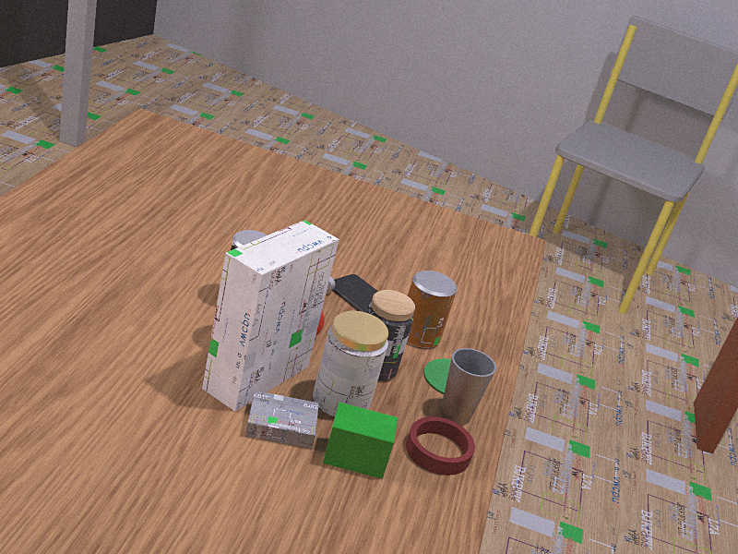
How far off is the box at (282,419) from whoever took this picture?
The camera is 1.28 m from the box at (282,419).
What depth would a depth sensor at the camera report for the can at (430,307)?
Maybe 1.51 m.
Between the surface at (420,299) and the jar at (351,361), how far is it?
0.25 m or so.
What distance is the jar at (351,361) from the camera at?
The jar at (351,361) sits about 1.29 m away.
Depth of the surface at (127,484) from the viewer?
The depth is 1.15 m.
